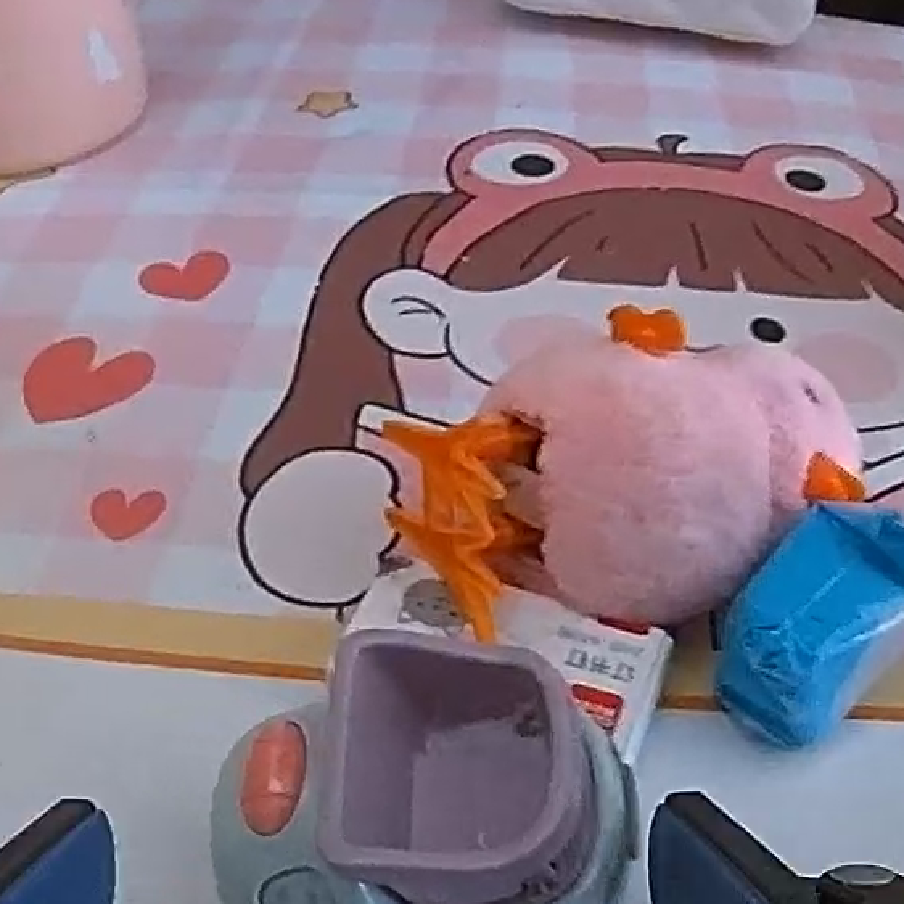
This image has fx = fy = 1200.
Prompt: What horizontal direction, left or right, takes the pink plush chick to the blue packet in this picture?
Response: Right

Prompt: Compared with the pink plush chick, is the small blue-grey toy truck further right or left in the photo?
Response: Left

Prompt: Which way, up or down in the image, would the pink plush chick have to slide to end up at the blue packet?
Response: Down

Prompt: As seen in the frame, should the blue packet be carried up or down to reach the small blue-grey toy truck?
Response: Down

